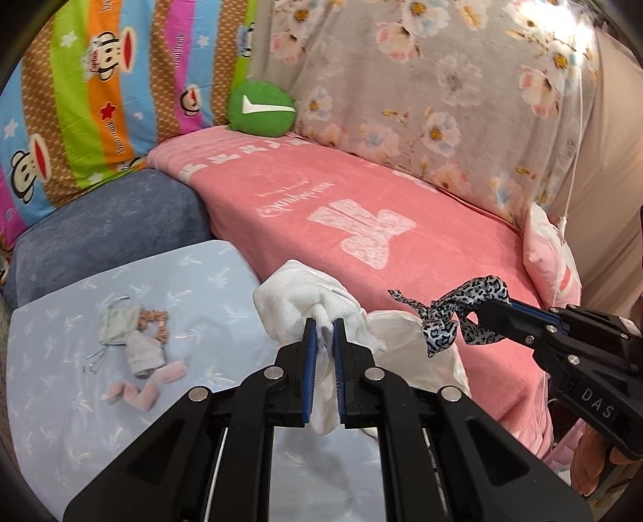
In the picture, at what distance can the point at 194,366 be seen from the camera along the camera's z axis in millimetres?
309

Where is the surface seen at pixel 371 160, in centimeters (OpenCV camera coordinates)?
(20.5, -46.7, 104.9)

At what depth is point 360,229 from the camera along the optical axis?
595 mm

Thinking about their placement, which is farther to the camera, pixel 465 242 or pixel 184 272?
pixel 465 242

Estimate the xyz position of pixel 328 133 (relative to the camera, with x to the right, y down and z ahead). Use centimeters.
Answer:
(0.7, -62.2, 108.1)

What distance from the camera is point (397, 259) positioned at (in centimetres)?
53.8

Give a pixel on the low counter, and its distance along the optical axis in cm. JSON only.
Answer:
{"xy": [200, 281], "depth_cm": 43.3}

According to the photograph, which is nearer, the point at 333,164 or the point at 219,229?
the point at 219,229

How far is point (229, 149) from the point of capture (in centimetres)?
85.0

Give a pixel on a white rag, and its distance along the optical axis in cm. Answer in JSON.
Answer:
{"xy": [305, 297], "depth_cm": 12.9}

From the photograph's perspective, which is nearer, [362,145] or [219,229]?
[219,229]

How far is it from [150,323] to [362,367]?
408mm

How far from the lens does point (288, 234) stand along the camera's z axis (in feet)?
1.768

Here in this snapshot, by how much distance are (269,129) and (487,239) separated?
106.8 centimetres

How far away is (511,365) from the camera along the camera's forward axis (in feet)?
1.215

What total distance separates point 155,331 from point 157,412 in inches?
5.65

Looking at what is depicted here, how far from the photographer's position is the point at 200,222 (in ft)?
2.471

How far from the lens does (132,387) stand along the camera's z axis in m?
0.221

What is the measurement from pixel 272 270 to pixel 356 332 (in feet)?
1.673
